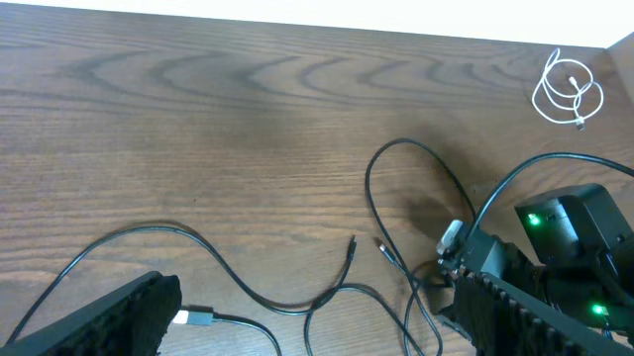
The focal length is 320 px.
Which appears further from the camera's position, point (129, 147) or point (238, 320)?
point (129, 147)

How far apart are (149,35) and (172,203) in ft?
0.800

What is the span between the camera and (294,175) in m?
0.441

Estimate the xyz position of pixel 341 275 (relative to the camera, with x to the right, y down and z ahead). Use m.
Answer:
(0.028, 0.126, 0.417)

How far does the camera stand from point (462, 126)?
561 millimetres

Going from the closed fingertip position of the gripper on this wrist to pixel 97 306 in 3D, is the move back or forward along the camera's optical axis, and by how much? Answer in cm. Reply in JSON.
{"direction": "back", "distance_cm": 2.5}

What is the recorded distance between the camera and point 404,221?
1.537ft

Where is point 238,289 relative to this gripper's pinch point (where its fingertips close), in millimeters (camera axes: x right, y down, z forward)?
(-94, 97, 281)

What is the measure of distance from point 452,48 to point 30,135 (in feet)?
2.195

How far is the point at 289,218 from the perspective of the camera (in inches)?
16.56

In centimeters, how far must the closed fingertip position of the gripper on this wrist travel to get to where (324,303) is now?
32.7

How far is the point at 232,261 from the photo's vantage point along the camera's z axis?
38.4 centimetres

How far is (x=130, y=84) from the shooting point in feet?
1.357

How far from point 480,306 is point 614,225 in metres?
0.269

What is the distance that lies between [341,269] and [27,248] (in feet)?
1.133

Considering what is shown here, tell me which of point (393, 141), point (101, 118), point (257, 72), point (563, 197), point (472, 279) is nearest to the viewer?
point (472, 279)

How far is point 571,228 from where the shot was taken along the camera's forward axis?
271 mm

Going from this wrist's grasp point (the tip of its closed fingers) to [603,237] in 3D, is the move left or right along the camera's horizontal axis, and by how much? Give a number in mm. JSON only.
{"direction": "right", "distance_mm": 228}

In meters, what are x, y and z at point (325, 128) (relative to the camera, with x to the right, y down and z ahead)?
(0.009, -0.074, 0.479)

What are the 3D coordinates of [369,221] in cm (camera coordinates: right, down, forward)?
(6.9, 6.0, 45.2)

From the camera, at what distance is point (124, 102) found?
0.404 m

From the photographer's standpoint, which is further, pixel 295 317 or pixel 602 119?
pixel 602 119

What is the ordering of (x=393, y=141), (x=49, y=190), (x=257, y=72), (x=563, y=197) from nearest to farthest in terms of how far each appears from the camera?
(x=563, y=197), (x=49, y=190), (x=257, y=72), (x=393, y=141)

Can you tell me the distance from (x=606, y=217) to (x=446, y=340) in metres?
0.261

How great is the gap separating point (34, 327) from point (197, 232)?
0.564 feet

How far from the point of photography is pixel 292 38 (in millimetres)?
513
